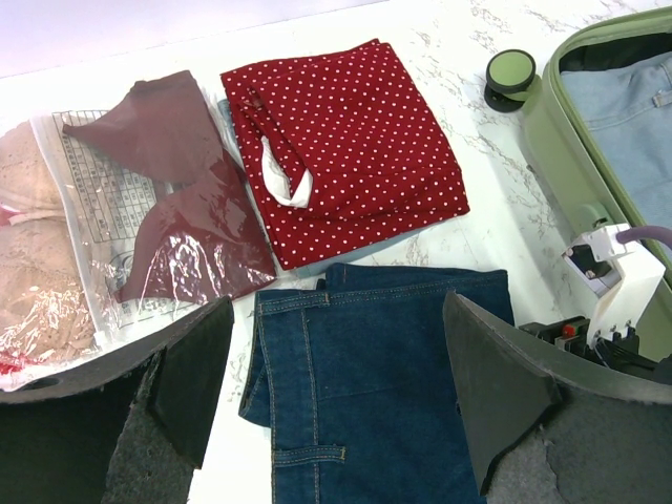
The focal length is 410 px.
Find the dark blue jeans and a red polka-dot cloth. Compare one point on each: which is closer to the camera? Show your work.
Dark blue jeans: pixel (351, 387), depth: about 35.9 cm
Red polka-dot cloth: pixel (347, 118), depth: about 44.3 cm
Compare the depths: 35.9 < 44.3
Closer to the camera: dark blue jeans
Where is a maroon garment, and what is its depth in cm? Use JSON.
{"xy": [202, 251], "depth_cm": 40.7}
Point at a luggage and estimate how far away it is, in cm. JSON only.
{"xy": [561, 149], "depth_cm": 40.2}
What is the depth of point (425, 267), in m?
0.431
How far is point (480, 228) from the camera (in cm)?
45.6
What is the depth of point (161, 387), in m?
0.090
